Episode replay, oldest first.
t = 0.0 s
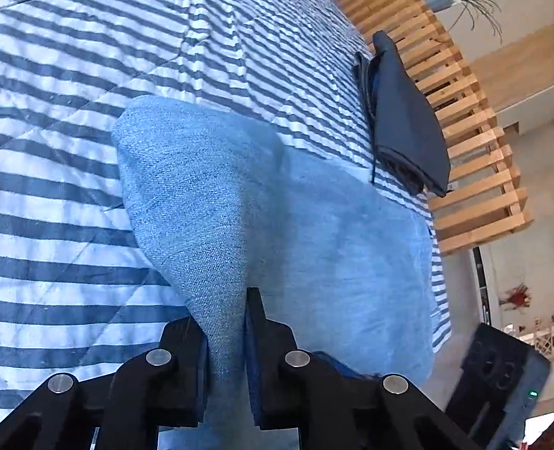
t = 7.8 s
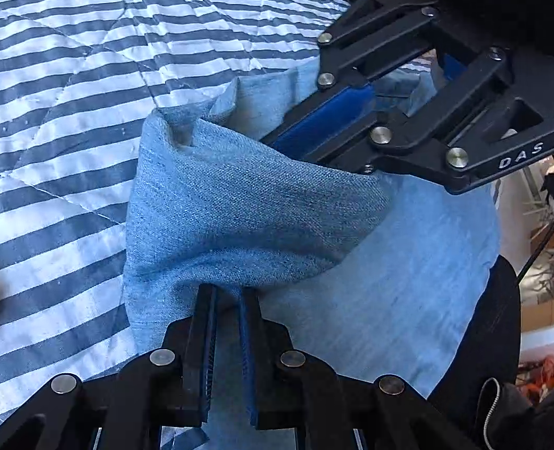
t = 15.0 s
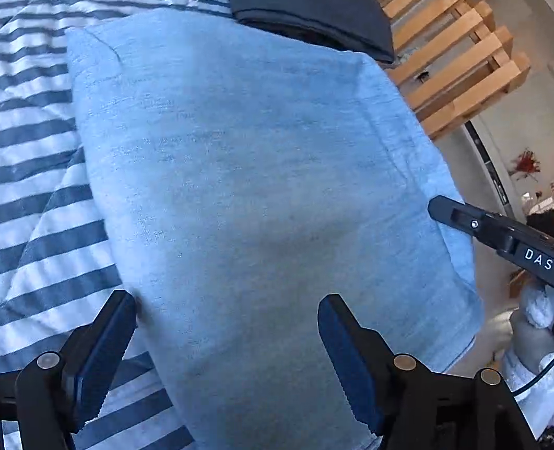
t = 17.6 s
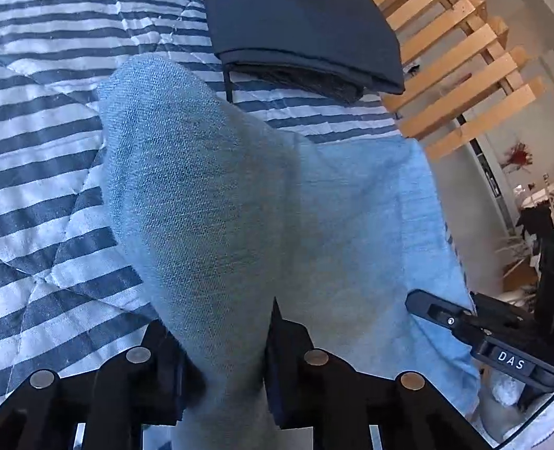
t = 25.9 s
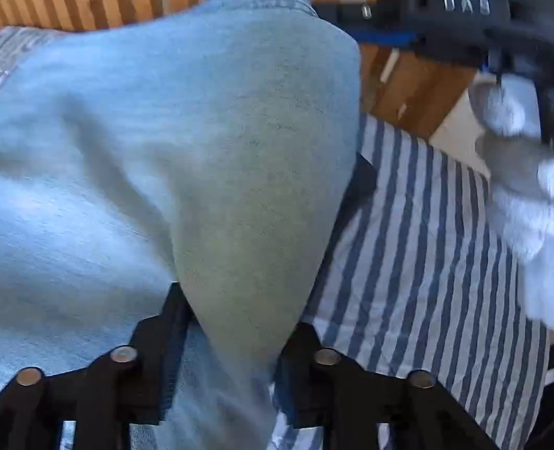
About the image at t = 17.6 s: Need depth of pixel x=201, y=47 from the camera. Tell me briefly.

9.5 inches.

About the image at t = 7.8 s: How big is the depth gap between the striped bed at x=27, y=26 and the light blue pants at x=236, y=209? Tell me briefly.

About 0.8 inches.

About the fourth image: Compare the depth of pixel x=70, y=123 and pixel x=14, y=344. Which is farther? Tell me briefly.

pixel x=70, y=123

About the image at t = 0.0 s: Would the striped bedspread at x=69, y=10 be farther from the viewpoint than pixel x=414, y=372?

No.

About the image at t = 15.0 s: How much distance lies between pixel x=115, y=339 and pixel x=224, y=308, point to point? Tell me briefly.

Estimated: 2.1 inches.

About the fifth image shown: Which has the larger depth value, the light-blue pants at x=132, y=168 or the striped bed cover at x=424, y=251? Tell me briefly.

My answer is the striped bed cover.

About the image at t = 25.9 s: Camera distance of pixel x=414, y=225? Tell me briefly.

Approximately 12.3 inches.

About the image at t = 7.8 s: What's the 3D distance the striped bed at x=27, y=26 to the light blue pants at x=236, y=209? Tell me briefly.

Around 7.2 inches, point to point.

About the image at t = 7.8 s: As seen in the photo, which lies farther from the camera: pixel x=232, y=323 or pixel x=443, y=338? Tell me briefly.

That would be pixel x=443, y=338.

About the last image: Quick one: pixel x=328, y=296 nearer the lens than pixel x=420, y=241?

Yes.

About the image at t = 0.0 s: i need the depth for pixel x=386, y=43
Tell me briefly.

Roughly 20.6 inches from the viewpoint.

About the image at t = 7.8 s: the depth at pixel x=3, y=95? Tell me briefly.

It's about 4.5 inches away.

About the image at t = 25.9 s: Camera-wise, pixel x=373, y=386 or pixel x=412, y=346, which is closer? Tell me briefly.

Pixel x=373, y=386 is closer to the camera.

